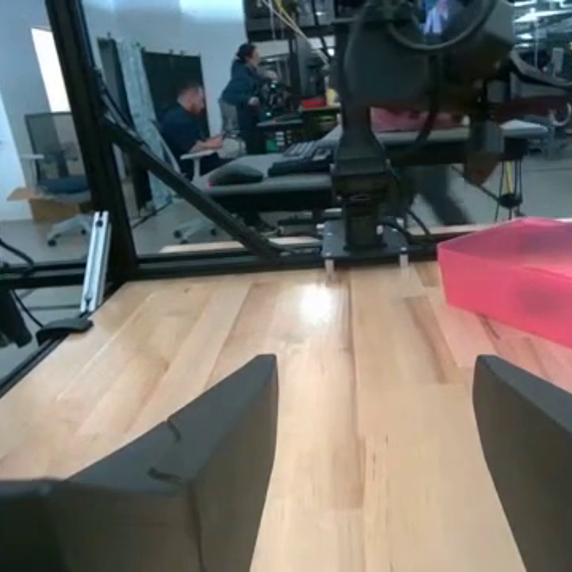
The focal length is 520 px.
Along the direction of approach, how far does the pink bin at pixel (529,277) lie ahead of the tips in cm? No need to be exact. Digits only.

37

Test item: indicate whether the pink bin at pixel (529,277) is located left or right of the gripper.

right

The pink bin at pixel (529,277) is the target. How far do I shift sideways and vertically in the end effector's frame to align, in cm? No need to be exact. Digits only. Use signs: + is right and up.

[18, -11]

